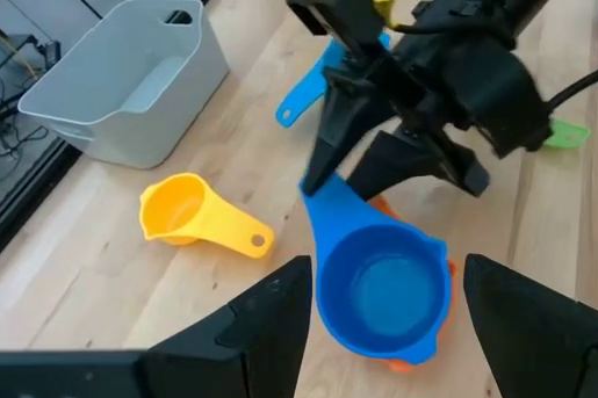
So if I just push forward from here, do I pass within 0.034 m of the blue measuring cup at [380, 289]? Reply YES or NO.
NO.
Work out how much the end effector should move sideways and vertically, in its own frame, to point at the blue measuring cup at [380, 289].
Right by 0.006 m, down by 0.078 m.
